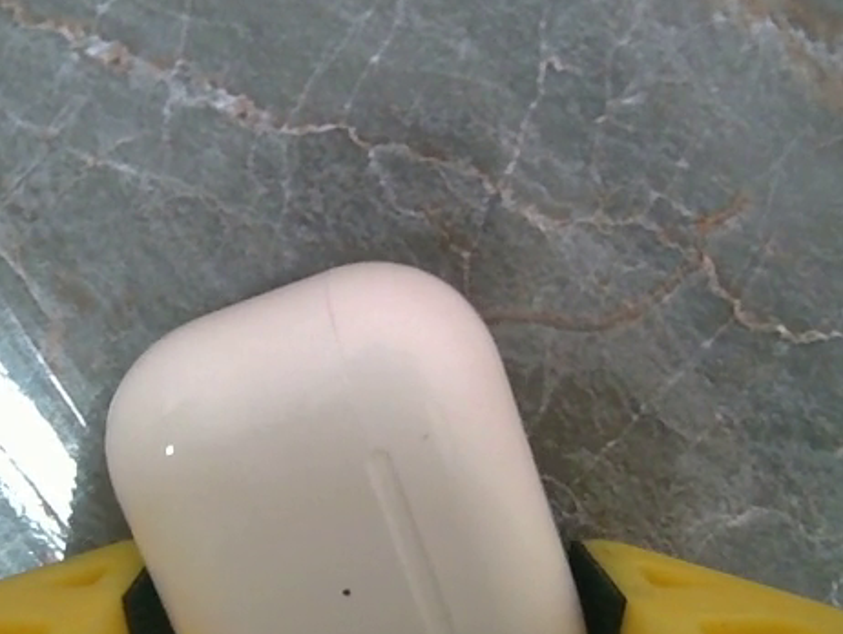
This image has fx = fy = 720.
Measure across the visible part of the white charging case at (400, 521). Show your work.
Real size ~ 4.2 cm
Endpoints: (164, 601), (538, 476)
Size in pixels = sqrt((538 - 164)**2 + (601 - 476)**2) = 394 px
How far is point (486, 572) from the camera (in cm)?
7.1
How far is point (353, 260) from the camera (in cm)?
8.8
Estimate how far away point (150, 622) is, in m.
0.08
